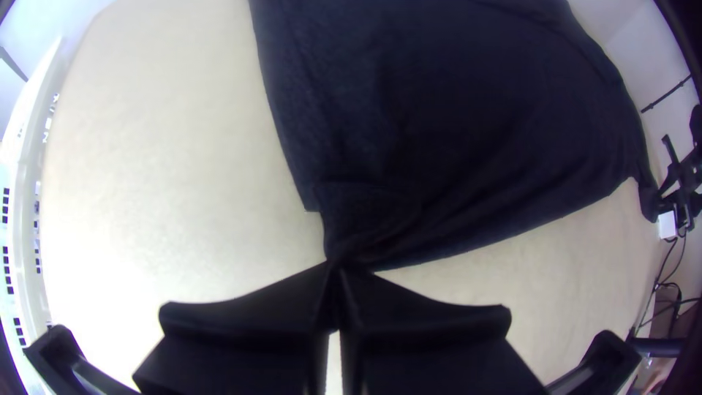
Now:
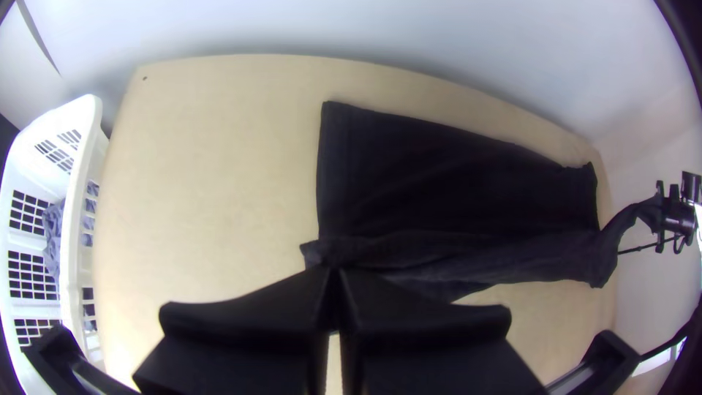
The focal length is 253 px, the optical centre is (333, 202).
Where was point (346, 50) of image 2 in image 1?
out of view
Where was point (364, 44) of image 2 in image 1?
out of view
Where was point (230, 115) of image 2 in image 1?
out of view
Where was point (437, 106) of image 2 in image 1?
out of view
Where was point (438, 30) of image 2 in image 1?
out of view
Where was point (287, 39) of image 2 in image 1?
out of view
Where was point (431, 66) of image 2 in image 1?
out of view
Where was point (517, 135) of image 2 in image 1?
out of view
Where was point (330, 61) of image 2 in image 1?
out of view
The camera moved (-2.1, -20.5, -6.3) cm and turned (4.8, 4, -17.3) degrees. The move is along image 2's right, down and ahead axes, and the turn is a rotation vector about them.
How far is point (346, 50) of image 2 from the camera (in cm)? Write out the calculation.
In image 1: out of view, so can't triangulate
Estimated depth ≈ 39.2 cm
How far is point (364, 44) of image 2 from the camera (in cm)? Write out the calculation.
In image 1: out of view, so can't triangulate
Estimated depth ≈ 38.0 cm
